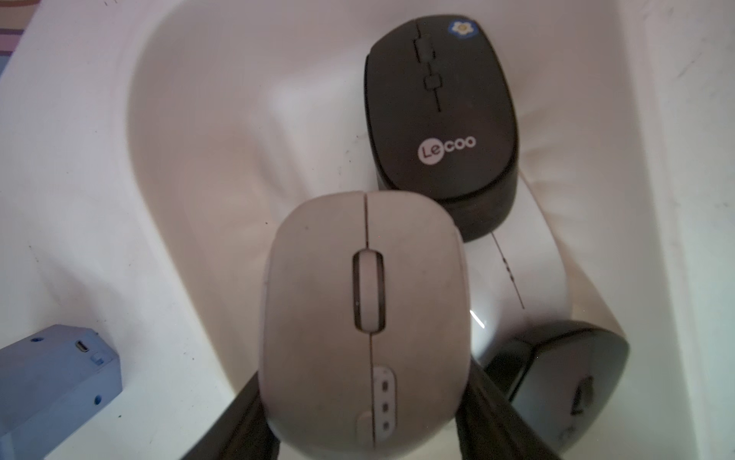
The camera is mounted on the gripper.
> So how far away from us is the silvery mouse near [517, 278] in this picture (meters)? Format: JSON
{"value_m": 0.120}
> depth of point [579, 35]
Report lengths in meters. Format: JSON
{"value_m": 0.085}
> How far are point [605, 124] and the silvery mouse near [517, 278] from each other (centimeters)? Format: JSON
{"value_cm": 6.5}
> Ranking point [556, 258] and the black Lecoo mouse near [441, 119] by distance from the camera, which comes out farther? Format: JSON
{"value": "point [556, 258]"}
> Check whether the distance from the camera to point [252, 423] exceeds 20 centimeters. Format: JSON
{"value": false}
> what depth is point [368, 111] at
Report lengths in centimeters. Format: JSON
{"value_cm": 11.2}
